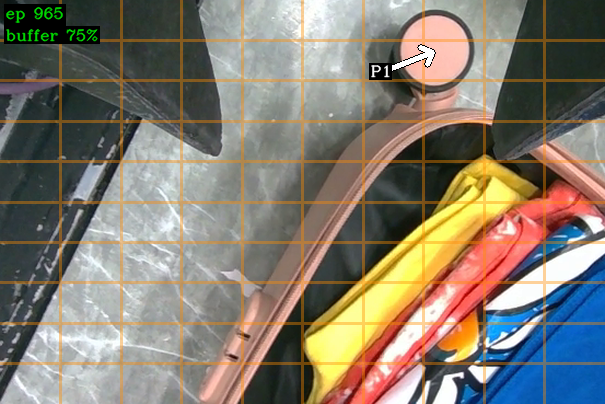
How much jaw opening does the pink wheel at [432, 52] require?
5.4 centimetres
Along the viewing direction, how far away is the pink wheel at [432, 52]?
31.9 centimetres
